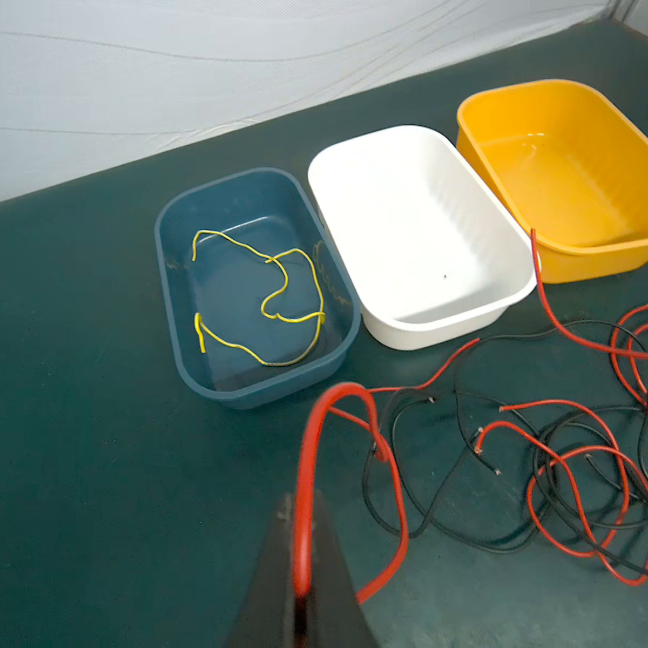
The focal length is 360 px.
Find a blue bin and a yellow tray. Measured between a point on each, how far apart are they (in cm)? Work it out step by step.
Blue bin: at (255, 206), depth ≈ 44.9 cm
Yellow tray: at (586, 183), depth ≈ 43.5 cm
Difference in the image plane ≈ 39.9 cm
Depth difference = 44.9 - 43.5 = 1.4 cm
Straight-line distance = √(difference in the image plane² + depth difference²) = √(39.9² + 1.4²) = 39.9 cm
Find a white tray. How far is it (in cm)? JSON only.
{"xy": [431, 244], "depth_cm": 41.7}
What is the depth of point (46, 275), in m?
0.470
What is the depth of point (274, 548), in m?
0.074
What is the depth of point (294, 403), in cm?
34.7
